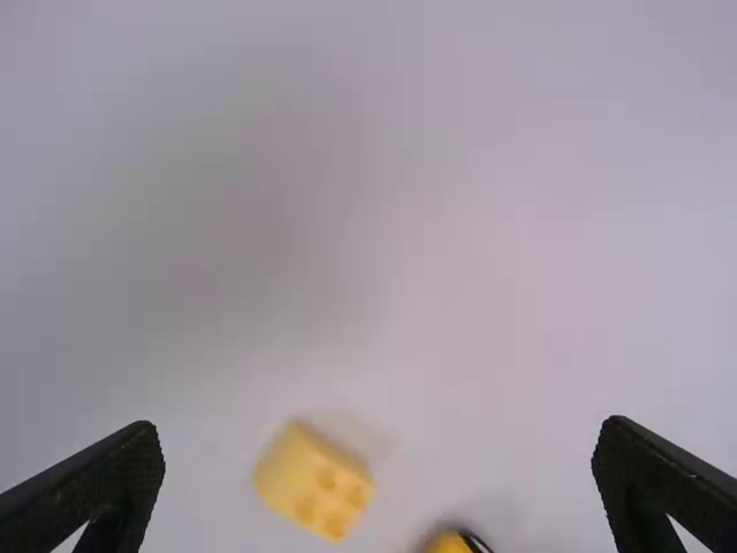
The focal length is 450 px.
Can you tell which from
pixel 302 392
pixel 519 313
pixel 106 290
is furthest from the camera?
pixel 519 313

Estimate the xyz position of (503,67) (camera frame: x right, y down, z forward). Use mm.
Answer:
(61, -104, 217)

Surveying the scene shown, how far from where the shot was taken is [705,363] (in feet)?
0.87

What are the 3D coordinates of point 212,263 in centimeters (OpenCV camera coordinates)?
(-7.2, -0.8, 19.6)

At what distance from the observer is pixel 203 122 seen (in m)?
0.19

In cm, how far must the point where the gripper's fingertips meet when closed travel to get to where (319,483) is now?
11.9

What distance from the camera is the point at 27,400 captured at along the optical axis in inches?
7.25

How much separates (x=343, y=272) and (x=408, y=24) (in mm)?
117

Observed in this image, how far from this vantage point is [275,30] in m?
0.19

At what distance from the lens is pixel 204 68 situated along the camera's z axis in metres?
0.19

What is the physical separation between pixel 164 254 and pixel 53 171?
2.05 inches

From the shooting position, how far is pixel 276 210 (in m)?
0.20

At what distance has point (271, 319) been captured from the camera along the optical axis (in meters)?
0.20

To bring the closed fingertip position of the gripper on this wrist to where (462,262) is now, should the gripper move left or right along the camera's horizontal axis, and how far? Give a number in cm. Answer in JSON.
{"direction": "right", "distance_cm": 4.1}

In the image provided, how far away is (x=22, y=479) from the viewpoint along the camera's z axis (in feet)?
0.61

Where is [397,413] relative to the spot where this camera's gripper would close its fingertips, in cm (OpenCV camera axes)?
(0.9, 3.1, 12.8)

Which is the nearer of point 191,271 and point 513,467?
point 191,271

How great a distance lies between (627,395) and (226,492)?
220 millimetres

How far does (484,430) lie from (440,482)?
0.04m

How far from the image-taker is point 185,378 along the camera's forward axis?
0.650ft

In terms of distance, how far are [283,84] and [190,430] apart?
15.9 cm

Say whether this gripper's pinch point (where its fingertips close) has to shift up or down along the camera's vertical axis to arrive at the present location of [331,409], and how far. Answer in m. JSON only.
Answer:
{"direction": "down", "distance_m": 0.027}

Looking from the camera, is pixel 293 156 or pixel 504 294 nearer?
pixel 293 156

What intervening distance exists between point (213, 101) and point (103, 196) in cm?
6.0

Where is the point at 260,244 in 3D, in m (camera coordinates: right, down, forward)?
(-0.052, -0.016, 0.199)

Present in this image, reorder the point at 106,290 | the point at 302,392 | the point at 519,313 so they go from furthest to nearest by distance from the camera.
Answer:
the point at 519,313, the point at 302,392, the point at 106,290

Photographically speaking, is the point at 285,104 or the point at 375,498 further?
the point at 375,498
